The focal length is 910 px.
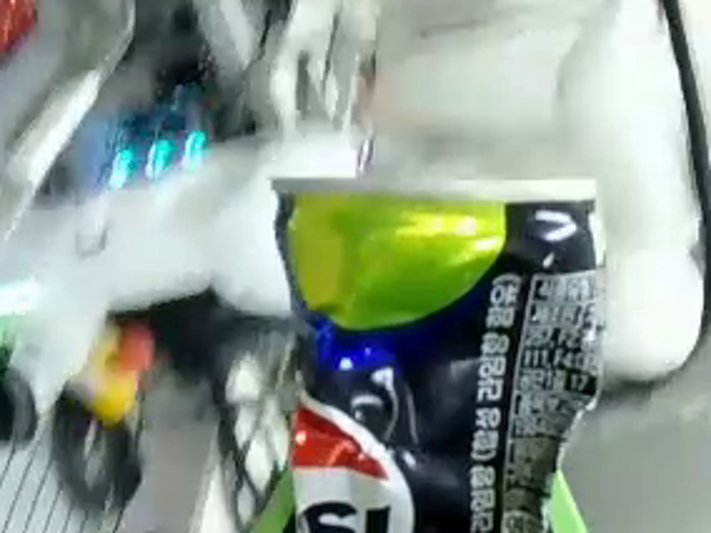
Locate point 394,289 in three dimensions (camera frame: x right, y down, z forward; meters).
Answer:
(0.005, 0.003, 0.122)

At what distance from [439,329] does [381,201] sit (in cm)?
1.9

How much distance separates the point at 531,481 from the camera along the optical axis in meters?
0.123

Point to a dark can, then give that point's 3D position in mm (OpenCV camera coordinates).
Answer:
[419,496], at (9, 32, 123)

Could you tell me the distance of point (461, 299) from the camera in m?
0.121

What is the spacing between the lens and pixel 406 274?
0.397 feet

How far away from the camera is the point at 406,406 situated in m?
0.123

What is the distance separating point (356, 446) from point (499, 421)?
2.0 cm

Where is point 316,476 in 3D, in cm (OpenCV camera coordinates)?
(-0.5, 2.9, 12.5)

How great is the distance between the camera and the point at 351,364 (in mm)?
124

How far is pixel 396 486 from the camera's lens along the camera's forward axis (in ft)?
0.404

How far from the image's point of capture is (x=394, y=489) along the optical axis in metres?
0.123

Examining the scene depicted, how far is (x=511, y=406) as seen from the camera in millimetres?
122
